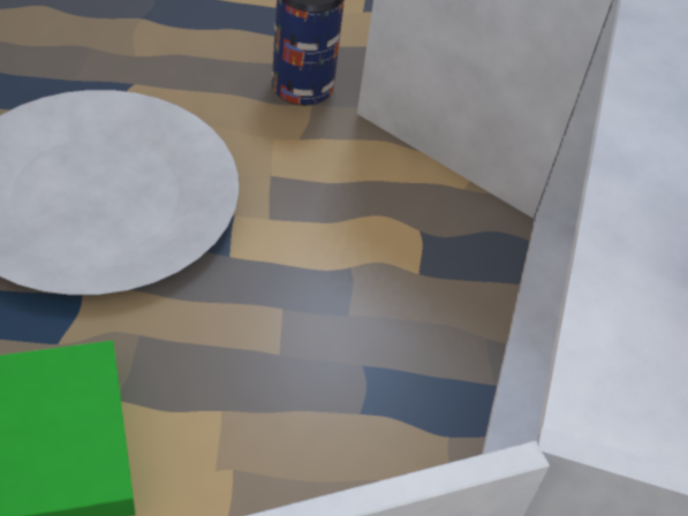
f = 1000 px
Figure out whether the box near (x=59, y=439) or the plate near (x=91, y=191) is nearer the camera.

the box

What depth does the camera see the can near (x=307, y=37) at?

97.4 cm

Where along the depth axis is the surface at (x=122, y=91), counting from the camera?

100.3 cm

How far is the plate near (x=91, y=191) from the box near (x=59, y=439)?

28.2 cm

